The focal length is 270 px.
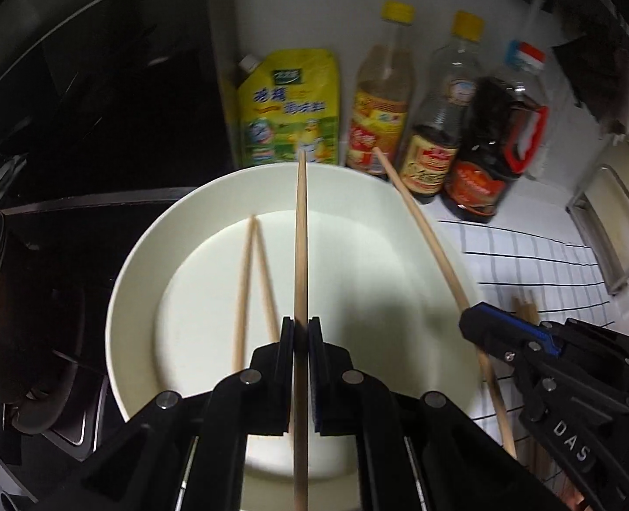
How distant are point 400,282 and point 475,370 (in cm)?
11.3

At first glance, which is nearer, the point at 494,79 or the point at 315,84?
the point at 494,79

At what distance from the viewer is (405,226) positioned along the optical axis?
9.64 inches

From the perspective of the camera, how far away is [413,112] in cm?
26.6

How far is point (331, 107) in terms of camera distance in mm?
295

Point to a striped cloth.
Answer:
(533, 271)

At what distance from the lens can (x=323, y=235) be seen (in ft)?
0.892

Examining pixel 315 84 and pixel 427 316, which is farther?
pixel 315 84

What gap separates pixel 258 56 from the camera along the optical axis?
252 mm

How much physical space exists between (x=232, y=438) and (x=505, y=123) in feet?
1.137

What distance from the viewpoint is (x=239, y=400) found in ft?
0.214

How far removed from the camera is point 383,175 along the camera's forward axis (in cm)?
32.2

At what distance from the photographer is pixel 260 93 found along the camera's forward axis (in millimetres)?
278

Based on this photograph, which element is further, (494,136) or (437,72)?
(494,136)

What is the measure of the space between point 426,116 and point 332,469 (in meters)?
0.349

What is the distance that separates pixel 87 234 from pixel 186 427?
1.274ft

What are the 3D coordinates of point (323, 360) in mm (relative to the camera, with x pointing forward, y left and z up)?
(88, -3, -36)

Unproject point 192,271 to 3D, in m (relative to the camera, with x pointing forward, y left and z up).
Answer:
(0.241, 0.118, -0.016)
